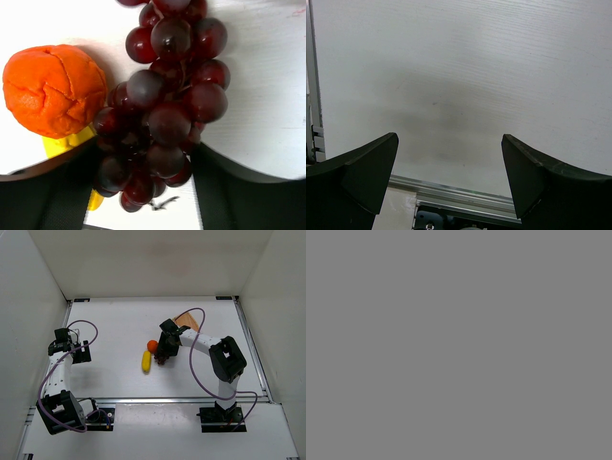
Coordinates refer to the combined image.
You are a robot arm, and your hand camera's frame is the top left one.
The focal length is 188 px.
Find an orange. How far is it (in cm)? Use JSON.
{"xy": [52, 88], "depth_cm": 11.0}
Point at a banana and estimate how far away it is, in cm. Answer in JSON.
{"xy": [67, 144], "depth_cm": 16.6}
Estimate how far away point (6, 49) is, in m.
0.165
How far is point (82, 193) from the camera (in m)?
0.110
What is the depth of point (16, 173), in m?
0.076
